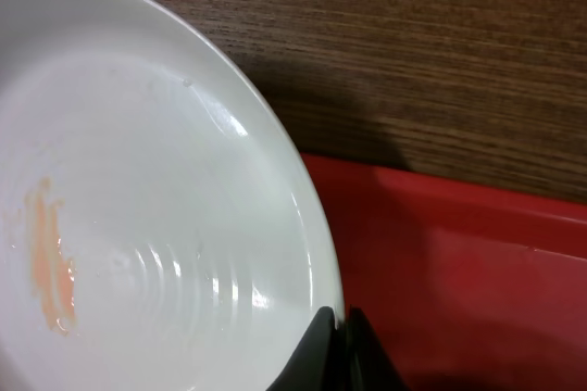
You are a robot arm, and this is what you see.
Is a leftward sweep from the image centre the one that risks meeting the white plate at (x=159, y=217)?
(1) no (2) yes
2
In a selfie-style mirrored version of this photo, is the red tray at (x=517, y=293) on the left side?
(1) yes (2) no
1
